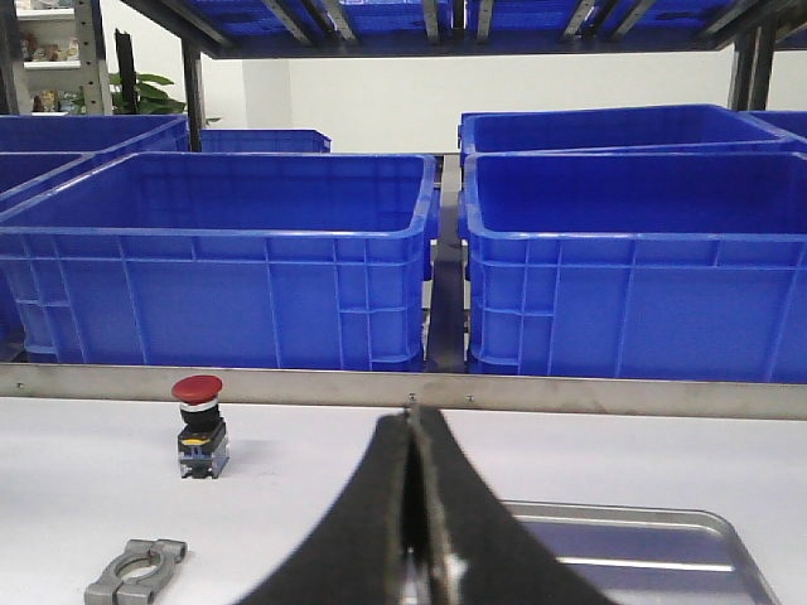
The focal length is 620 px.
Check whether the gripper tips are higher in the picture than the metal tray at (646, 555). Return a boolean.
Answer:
True
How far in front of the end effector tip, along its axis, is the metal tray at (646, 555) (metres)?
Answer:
Roughly 0.223 metres
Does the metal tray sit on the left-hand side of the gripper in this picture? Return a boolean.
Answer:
False
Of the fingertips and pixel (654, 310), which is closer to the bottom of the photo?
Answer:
The fingertips
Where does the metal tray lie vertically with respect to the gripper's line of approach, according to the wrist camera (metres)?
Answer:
0.234 metres down
